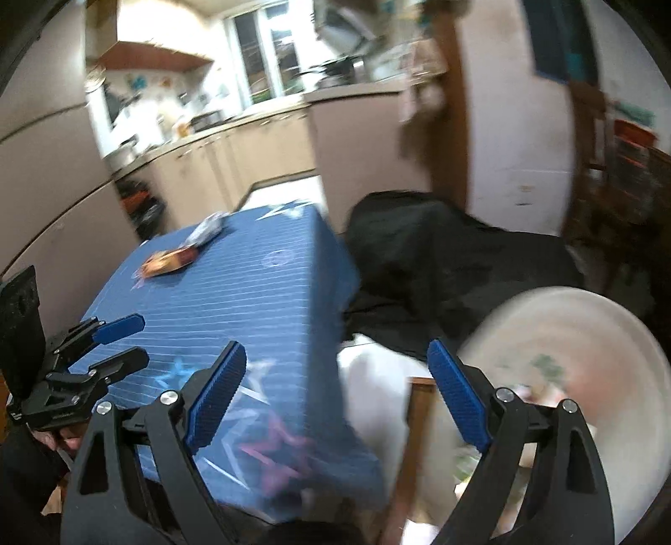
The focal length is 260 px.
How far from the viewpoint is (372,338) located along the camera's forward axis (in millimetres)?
859

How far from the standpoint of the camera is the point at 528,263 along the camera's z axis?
75.1 cm

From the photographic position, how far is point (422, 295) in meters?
0.81

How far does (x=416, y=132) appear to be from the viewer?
97.5 cm

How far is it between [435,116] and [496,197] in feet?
1.37

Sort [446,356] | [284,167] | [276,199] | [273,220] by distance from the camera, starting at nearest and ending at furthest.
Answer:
[446,356] < [273,220] < [276,199] < [284,167]

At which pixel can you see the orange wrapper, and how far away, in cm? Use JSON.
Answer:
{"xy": [168, 261], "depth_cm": 39.7}

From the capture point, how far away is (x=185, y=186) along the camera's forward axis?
1.25m

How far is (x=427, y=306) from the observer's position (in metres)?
0.81

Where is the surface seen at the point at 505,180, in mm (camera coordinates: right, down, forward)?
(686, -392, 835)

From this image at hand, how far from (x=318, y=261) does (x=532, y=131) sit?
105.1 centimetres

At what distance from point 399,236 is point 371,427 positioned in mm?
585

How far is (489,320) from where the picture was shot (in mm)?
602

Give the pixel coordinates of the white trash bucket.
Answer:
(566, 348)

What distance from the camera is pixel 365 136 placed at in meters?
0.98

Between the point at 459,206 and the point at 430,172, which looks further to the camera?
the point at 430,172

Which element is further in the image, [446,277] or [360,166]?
[360,166]

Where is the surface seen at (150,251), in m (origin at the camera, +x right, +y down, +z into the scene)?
(-0.501, -0.066, 0.546)

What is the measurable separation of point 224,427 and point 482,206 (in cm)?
109.0
